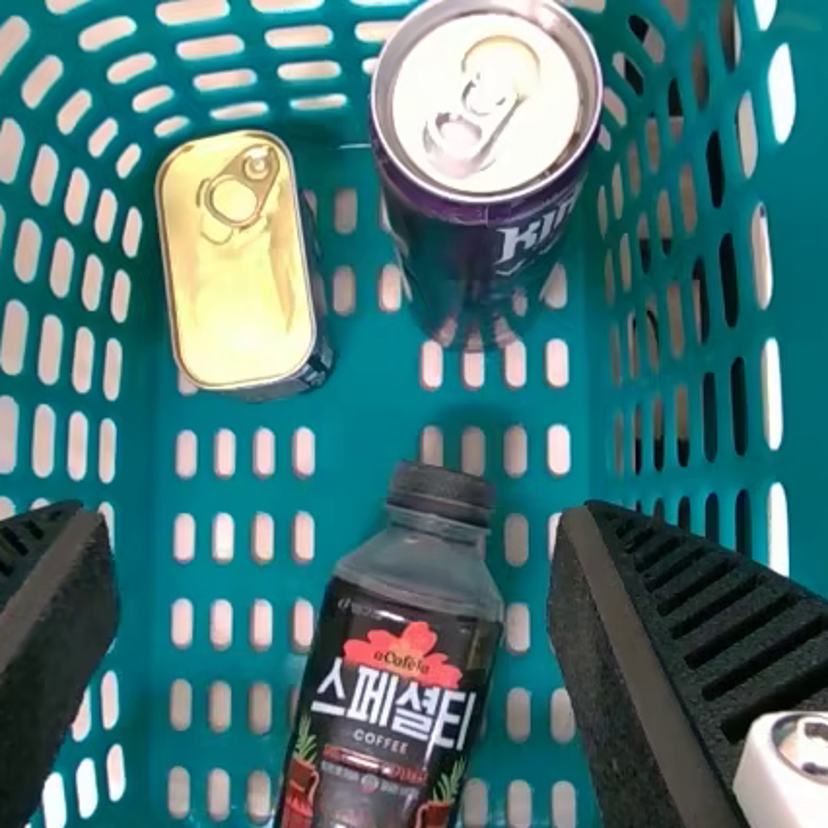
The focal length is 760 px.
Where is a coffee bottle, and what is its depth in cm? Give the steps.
Location: (387, 710)
Opposite edges: (302, 683), (482, 724)
Size in pixels = √((482 − 302)² + (724 − 683)²) = 185 px
Real size ≈ 6.3 cm
Distance from the camera = focal length × real size ÷ size in pixels = 760 × 6.3 ÷ 185 = 25.9 cm
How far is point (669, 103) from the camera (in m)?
0.231
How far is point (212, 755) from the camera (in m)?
0.328
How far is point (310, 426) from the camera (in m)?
0.334
